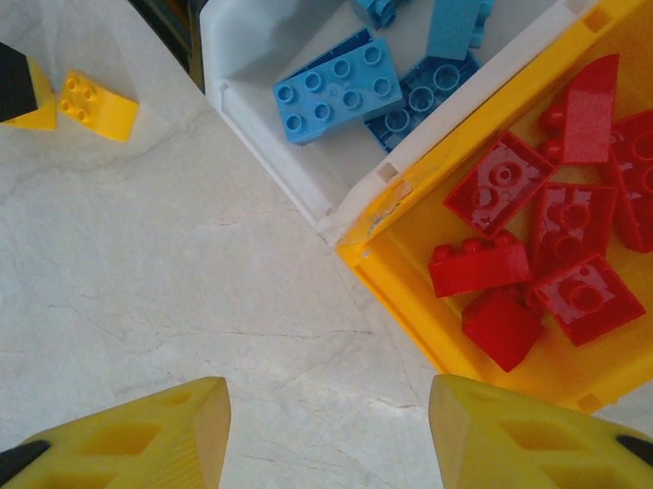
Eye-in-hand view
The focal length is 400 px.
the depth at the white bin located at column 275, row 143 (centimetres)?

approx. 22.1 centimetres

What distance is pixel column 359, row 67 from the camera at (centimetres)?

approx. 20.0 centimetres

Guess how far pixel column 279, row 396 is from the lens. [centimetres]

approx. 29.2 centimetres

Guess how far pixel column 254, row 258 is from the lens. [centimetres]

approx. 28.3 centimetres

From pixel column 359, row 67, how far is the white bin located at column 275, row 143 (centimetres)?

approx. 5.9 centimetres

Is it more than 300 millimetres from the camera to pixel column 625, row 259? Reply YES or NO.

NO

